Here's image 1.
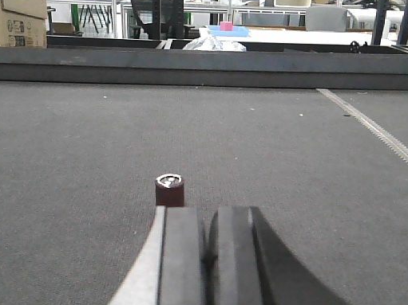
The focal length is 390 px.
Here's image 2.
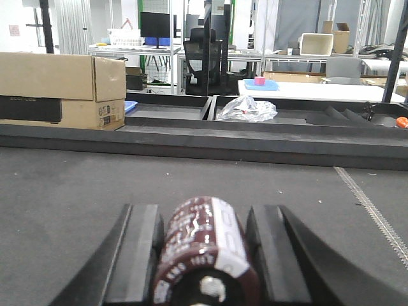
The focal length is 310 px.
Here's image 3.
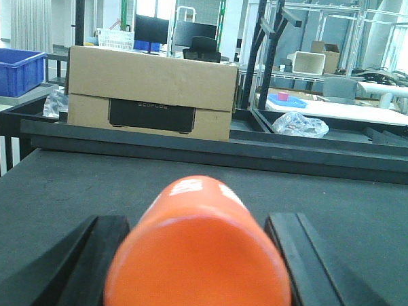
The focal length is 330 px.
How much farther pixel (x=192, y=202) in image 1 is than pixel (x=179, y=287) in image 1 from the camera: 34.9 cm.
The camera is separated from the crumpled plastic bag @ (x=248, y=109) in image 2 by 152.3 cm.
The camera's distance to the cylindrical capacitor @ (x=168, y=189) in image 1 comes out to 39.6 cm.
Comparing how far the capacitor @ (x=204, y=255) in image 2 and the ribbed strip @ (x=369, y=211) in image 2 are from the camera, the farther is the ribbed strip.
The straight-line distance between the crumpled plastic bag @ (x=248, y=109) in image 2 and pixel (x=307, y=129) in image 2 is 43.7 cm.
